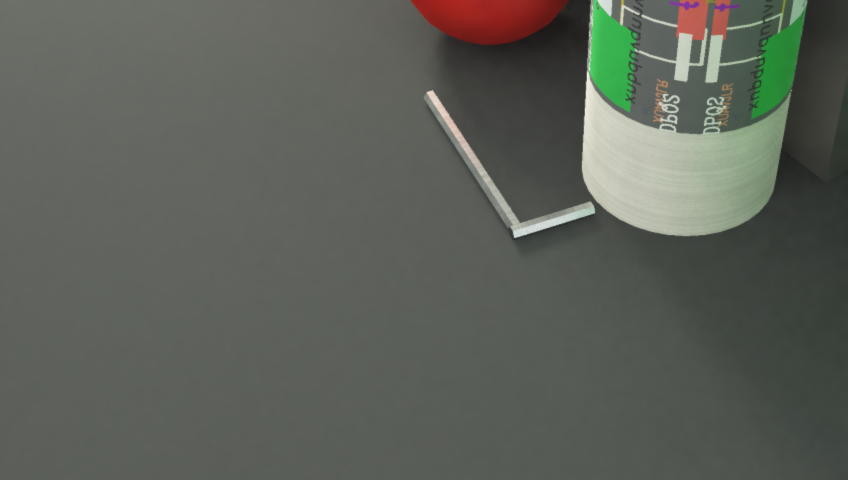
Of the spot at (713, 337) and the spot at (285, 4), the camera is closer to the spot at (713, 337).
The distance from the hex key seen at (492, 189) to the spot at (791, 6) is 108 mm.
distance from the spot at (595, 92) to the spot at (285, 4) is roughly 149 mm
